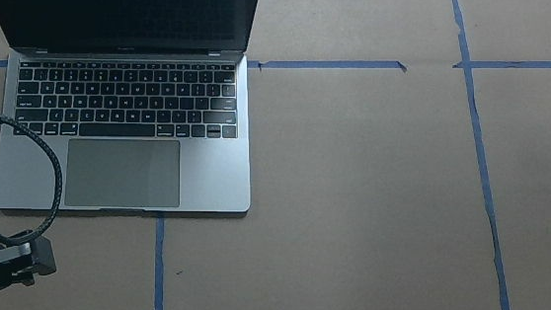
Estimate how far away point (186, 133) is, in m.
0.85
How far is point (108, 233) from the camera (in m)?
0.82
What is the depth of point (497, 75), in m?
0.90
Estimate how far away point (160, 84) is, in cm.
87.6
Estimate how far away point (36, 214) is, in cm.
82.5
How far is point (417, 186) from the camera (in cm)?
84.3
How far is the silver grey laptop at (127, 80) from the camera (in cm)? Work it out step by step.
Actual size ≈ 31.3 cm
Edge pixels: (5, 80), (249, 80)
Size in pixels = 249 - 5 = 244 px
Focal length ≈ 690 px
Depth = focal length × actual size / size in pixels = 690 × 31.3 / 244 = 88.5 cm
